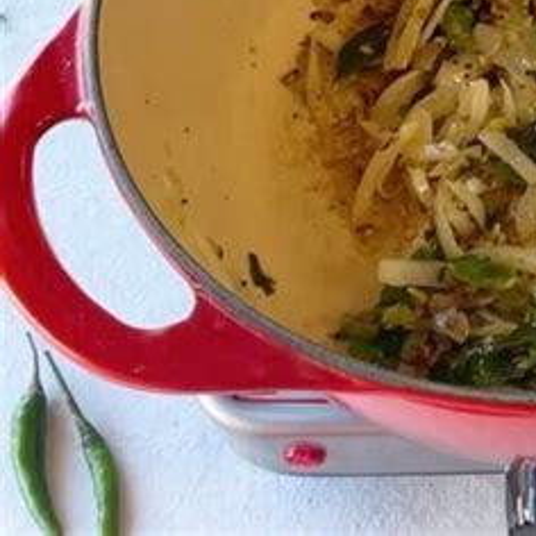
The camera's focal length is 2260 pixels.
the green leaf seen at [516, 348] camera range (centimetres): 67.4
